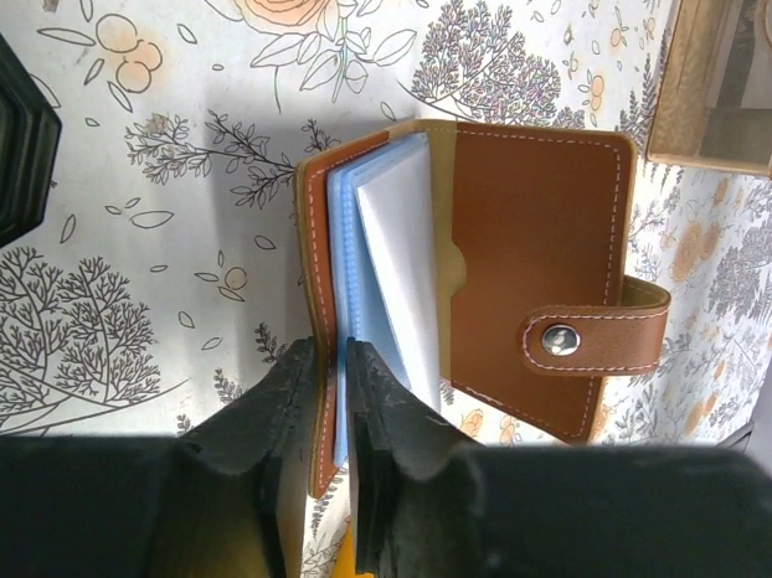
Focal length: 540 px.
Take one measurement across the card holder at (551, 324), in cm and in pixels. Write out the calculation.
Actual size ~ 10.2 cm
Edges: (433, 121), (492, 404)
Size in the image = sqrt((492 - 433)**2 + (404 - 121)**2) = 289 px
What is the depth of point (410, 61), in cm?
18.1
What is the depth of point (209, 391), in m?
0.17
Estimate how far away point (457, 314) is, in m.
0.19
